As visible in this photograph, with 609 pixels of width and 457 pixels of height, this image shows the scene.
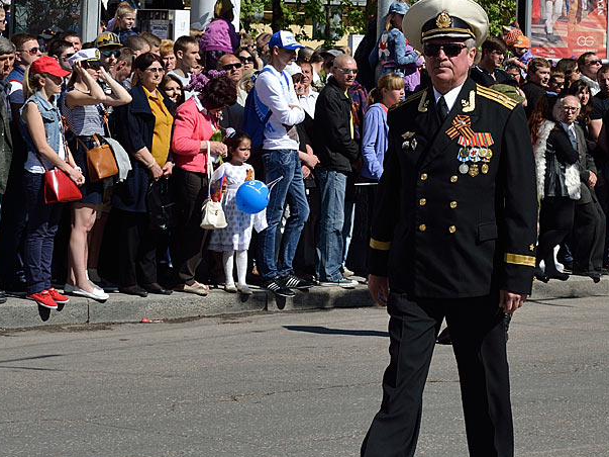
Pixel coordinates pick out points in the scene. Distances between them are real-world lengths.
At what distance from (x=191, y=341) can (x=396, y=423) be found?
5271 mm

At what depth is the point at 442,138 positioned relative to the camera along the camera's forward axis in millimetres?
5707

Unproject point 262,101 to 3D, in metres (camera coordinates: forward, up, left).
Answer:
(12.73, 1.14, 0.38)

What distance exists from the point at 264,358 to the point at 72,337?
1.95 metres

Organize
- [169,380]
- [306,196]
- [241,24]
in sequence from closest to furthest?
1. [169,380]
2. [306,196]
3. [241,24]

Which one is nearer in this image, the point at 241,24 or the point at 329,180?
the point at 329,180

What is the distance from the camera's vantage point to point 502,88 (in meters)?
6.89

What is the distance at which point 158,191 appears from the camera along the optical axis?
1224cm

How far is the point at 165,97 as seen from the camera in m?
12.6

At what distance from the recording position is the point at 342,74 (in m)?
13.4

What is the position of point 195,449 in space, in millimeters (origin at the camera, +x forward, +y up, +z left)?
(6751, -1054, 521)

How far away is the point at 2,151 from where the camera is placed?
11.3 m

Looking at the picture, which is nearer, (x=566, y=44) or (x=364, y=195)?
(x=364, y=195)

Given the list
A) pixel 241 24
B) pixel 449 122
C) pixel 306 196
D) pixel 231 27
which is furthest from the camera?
pixel 241 24

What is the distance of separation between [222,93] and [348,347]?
3.28 m

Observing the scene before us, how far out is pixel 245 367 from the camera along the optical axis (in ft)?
30.4

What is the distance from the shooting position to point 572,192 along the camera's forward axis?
44.3ft

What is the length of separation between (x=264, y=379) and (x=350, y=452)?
210 centimetres

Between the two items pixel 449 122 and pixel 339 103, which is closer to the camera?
pixel 449 122

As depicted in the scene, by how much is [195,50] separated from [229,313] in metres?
2.90

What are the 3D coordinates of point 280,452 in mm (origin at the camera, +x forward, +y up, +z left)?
(6690, -1059, 115)

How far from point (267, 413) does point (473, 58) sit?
264 cm

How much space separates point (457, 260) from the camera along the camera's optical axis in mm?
5675
